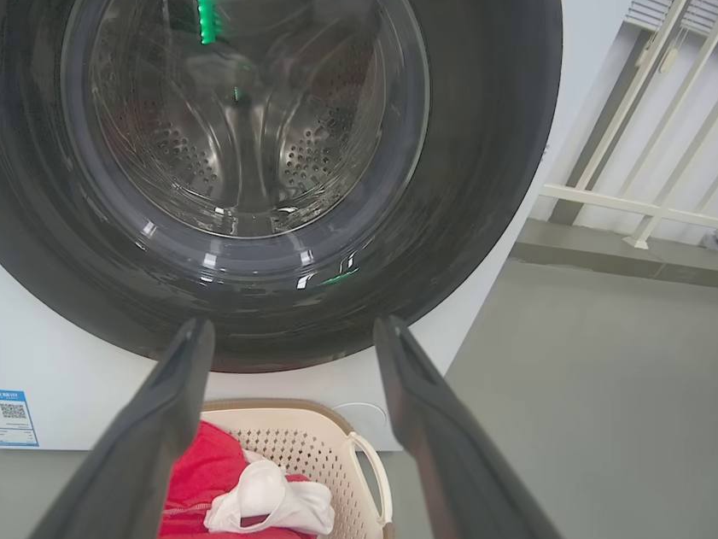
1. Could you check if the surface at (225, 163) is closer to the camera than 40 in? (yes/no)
Yes.
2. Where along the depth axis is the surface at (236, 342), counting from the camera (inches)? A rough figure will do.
16 in.
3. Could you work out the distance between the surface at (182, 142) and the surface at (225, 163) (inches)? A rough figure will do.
2 in.
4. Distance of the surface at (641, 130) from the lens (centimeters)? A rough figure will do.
132 cm.
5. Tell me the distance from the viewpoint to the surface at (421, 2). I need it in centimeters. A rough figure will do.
33 cm.
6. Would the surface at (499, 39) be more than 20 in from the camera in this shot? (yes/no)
No.
